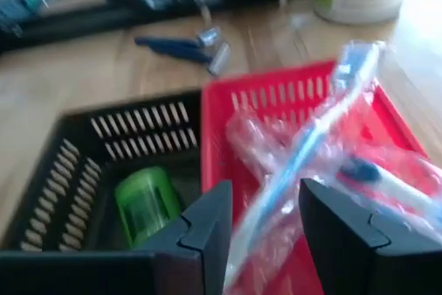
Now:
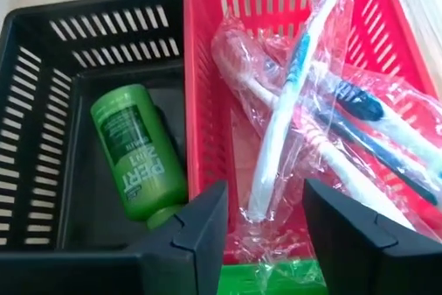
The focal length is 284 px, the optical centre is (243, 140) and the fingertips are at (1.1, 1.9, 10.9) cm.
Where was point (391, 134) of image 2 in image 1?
[390, 193]
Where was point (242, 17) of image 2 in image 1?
[251, 108]
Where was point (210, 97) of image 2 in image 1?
[223, 173]
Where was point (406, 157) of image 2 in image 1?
[405, 210]
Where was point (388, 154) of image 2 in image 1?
[388, 211]
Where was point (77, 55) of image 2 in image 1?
[108, 146]
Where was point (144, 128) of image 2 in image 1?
[163, 206]
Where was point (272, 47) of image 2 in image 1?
[277, 131]
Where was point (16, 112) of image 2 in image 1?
[51, 193]
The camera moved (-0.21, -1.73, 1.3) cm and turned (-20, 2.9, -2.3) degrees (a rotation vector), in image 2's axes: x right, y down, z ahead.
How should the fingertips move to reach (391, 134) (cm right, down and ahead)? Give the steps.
In image 1: (390, 193)
Lens distortion: small
With the camera's turn undone = (390, 193) rotated by (20, -2.9, 2.3) degrees = (371, 98)
Disparity in y = 98 − 134 = -36 px
Pixels from centre = 98 − 140 = -42 px
Depth = (focal length × move down − pixels from centre × move ahead) / disparity = (284 × (-1.73) − (-42) × 1.3) / (-36) = (-491.32 − (-54.6)) / (-36) = -436.72 / (-36) = 12.1 cm
Right of the camera = (x − centre x) × depth / focal length = (391 − 243) × 12.1 / 284 = 6.3 cm
Down from the camera = (y − centre y) × depth / focal length = (134 − 140) × 12.1 / 284 = -0.3 cm
Offset = (right, down, depth) − fingertips = (6.3, -0.3, 12.1) − (1.1, 1.9, 10.9) = (5.2, -2.2, 1.2) cm
Between the fingers? no
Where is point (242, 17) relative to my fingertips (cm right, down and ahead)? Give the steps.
In image 1: (251, 108)
Lens distortion: small
With the camera's turn undone = (251, 108) rotated by (20, -2.9, 2.3) degrees = (240, -1)
Disparity in y = -1 − 17 = -18 px
Pixels from centre = -1 − 140 = -141 px
Depth = (focal length × move down − pixels from centre × move ahead) / disparity = (284 × (-1.73) − (-141) × 1.3) / (-18) = (-491.32 − (-183.3)) / (-18) = -308.02 / (-18) = 17.1 cm
Right of the camera = (x − centre x) × depth / focal length = (242 − 243) × 17.1 / 284 = -0.1 cm
Down from the camera = (y − centre y) × depth / focal length = (17 − 140) × 17.1 / 284 = -7.4 cm
Offset = (right, down, depth) − fingertips = (-0.1, -7.4, 17.1) − (1.1, 1.9, 10.9) = (-1.2, -9.3, 6.2) cm
Between the fingers? no
